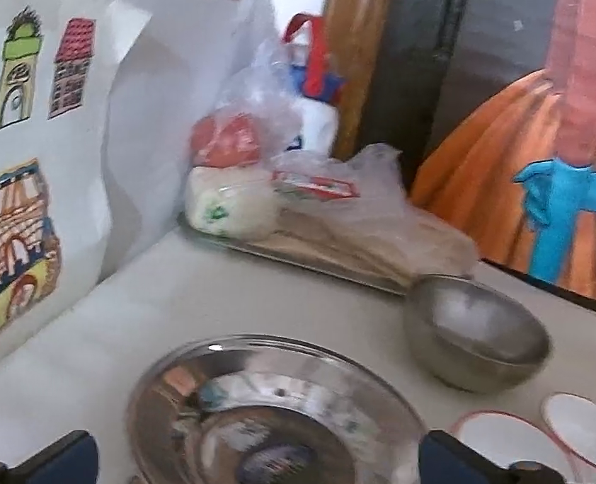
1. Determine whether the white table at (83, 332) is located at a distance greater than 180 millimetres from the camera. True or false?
true
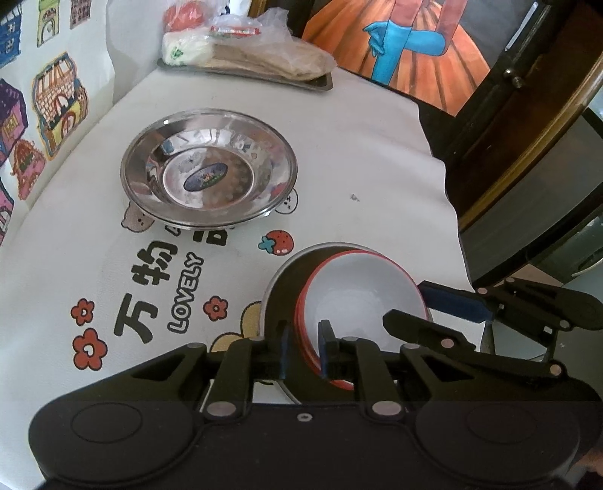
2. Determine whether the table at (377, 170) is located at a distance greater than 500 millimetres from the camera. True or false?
false
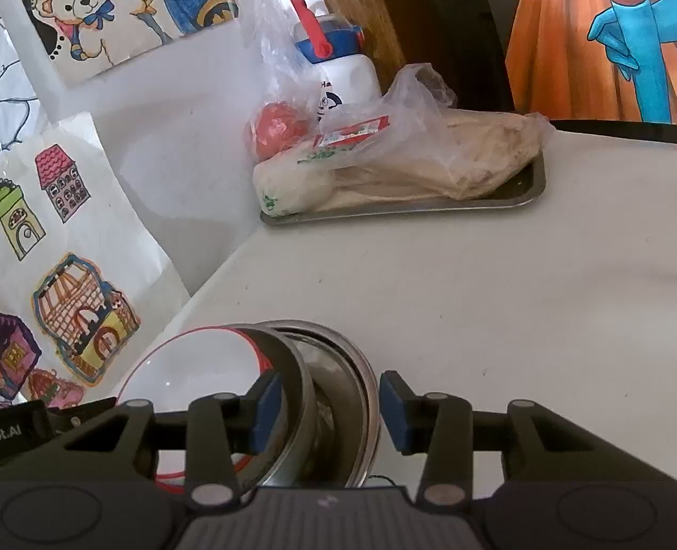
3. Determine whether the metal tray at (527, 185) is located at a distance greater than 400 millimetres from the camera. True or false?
false
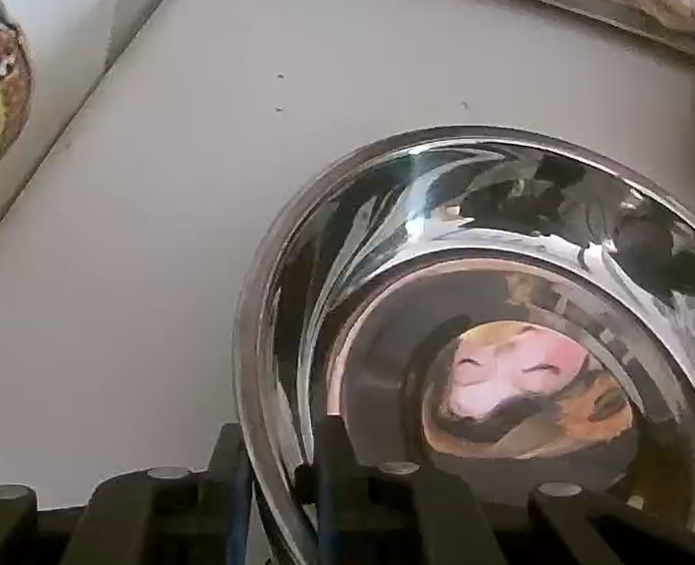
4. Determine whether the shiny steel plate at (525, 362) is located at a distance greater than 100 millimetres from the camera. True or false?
true
